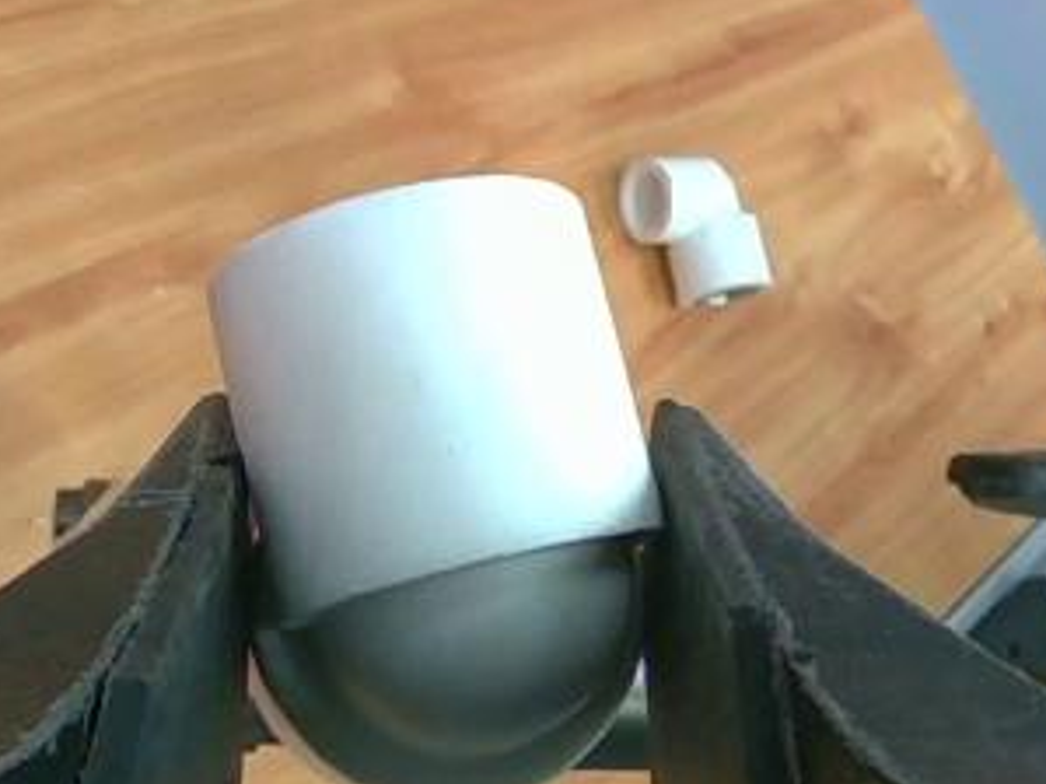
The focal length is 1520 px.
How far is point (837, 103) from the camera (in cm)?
71.5
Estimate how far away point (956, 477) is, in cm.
19.7
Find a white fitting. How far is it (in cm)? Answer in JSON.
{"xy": [680, 187], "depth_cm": 58.4}
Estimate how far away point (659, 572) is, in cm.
12.7
